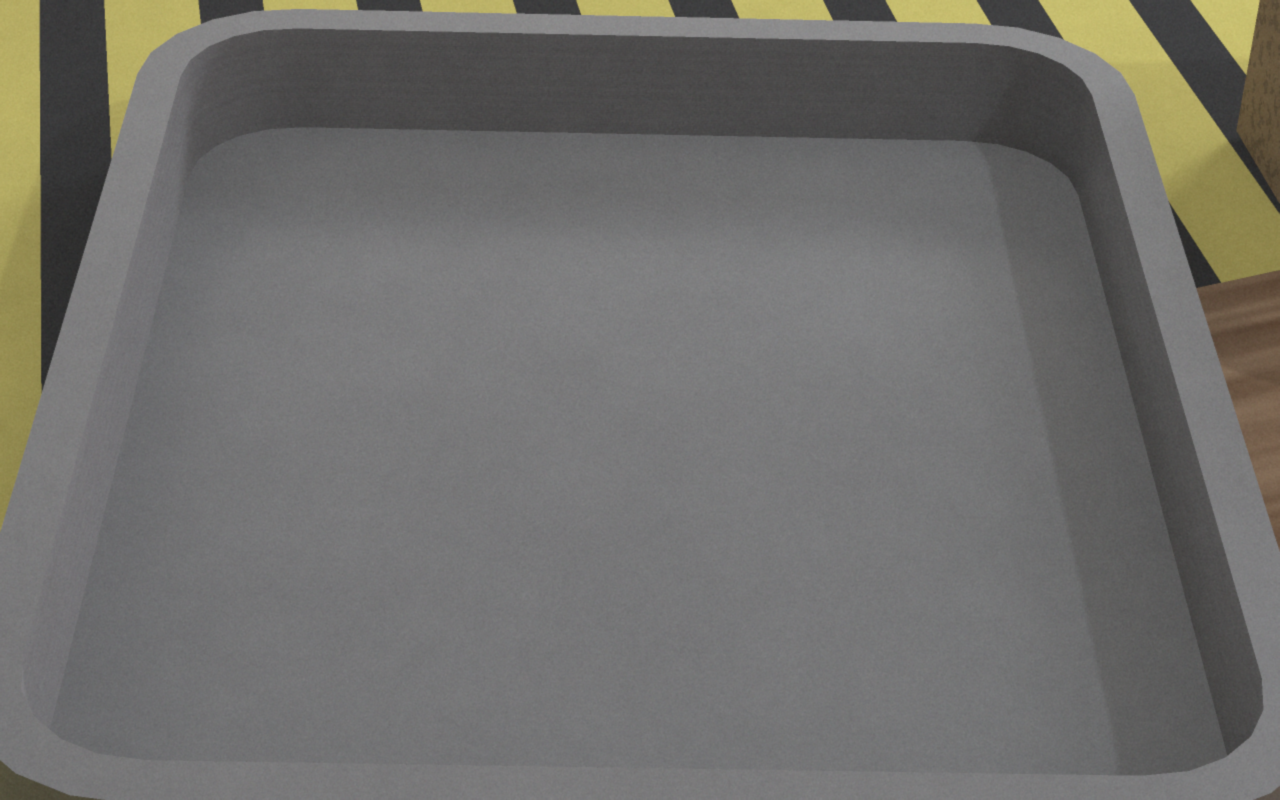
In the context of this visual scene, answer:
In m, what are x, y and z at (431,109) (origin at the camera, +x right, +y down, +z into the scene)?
(-0.038, -0.052, 0.490)

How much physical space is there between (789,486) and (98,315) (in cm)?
10.6

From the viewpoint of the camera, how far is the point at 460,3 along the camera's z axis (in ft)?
1.771

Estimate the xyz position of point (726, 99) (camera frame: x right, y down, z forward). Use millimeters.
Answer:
(16, -54, 489)

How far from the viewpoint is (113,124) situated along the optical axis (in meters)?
0.497

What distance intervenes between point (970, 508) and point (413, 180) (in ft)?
0.418

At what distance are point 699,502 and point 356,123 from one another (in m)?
0.124

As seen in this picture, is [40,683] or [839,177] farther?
[839,177]

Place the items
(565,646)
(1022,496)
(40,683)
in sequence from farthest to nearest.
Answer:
(1022,496), (565,646), (40,683)

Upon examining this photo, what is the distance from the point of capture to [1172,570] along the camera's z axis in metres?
0.394

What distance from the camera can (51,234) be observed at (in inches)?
18.34

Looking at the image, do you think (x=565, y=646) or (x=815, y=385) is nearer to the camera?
(x=565, y=646)

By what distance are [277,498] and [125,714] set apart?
5.0 cm

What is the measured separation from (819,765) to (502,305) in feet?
0.386

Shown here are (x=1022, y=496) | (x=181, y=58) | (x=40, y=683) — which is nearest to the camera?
(x=40, y=683)

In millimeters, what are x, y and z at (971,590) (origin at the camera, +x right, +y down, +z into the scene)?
(48, 27, 389)

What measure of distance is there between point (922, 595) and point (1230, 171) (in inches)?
5.67

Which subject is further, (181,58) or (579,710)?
(181,58)

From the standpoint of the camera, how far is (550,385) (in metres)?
0.428

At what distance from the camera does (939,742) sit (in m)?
0.363

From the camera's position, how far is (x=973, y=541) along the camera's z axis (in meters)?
0.398

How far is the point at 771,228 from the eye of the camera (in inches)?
18.41

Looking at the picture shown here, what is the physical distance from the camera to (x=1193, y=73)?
1.721 feet
